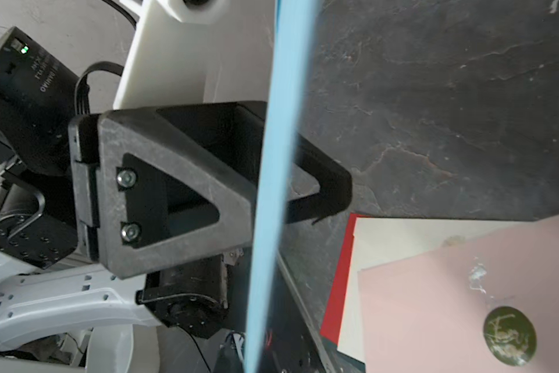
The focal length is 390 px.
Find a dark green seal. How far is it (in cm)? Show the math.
Pixel: (511, 333)
Edge pixels: (492, 353), (527, 318)
Apparent size = sqrt((527 - 492)**2 + (353 - 318)**2) = 49 px
True size ~ 2.9 cm
Distance = focal length * true size / apparent size = 390 * 2.9 / 49 = 23.1 cm
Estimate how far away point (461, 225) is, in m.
0.282
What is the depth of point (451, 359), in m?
0.259
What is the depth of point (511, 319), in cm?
23.6
